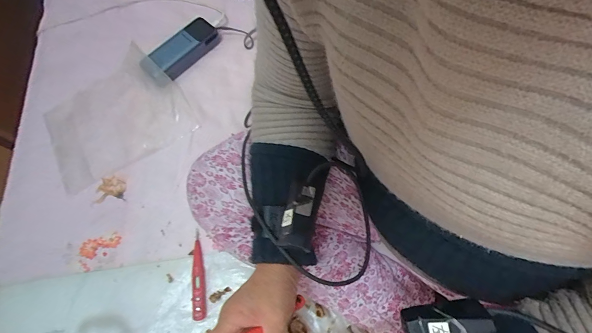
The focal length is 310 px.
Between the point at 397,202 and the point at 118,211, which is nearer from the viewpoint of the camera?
the point at 397,202

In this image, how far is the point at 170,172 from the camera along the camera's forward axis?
54.4 centimetres

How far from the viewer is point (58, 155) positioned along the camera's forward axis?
0.56m

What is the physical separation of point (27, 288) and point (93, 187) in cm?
17.9

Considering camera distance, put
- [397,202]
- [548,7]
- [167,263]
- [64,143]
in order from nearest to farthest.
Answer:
[548,7] < [397,202] < [167,263] < [64,143]

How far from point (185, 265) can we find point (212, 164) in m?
0.18

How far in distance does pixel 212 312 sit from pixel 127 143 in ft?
1.06

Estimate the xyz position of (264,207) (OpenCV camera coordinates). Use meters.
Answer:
(-0.035, 0.046, 0.346)

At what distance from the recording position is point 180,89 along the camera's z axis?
1.940ft

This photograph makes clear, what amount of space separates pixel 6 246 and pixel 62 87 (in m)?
0.30

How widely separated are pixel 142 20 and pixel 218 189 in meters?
0.53

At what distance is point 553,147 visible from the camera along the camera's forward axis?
13.5 cm

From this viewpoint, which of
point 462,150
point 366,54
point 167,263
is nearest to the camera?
point 462,150

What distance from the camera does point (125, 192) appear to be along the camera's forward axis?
53.0 centimetres

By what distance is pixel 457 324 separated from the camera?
0.829ft

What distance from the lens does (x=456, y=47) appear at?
141 millimetres

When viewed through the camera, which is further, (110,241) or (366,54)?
(110,241)

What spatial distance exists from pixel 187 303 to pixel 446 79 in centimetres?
46.9

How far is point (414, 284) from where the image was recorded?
1.482 ft

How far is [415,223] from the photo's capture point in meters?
0.33

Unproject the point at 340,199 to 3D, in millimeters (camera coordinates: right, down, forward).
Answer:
(58, 43, 409)

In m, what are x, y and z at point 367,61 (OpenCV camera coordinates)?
(0.044, -0.065, 0.196)

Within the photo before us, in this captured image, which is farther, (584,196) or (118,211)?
(118,211)
